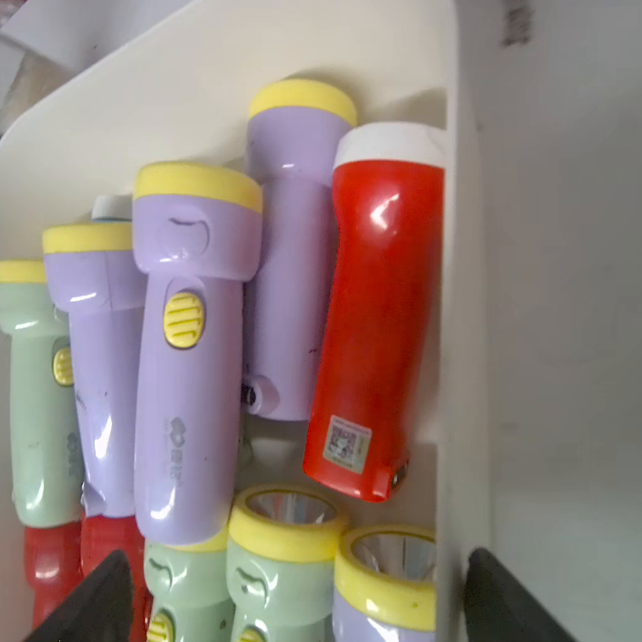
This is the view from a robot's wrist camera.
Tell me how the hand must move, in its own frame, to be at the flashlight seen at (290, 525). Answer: 3 mm to the left, then 22 mm down, then 30 mm forward.
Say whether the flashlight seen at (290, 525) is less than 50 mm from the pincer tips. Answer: Yes.
